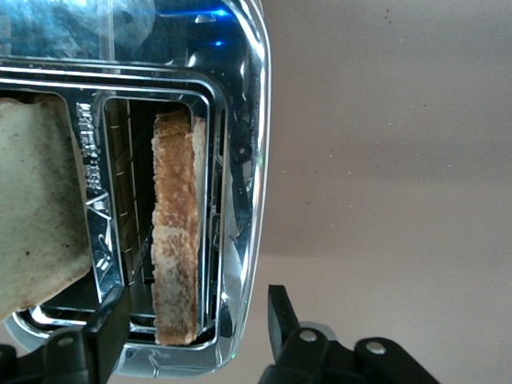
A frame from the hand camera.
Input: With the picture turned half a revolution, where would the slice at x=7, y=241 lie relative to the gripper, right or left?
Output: Right.
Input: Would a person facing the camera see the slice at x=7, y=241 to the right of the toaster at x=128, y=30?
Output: Yes.
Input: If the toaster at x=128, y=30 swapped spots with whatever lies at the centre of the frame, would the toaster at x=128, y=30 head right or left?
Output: Right.
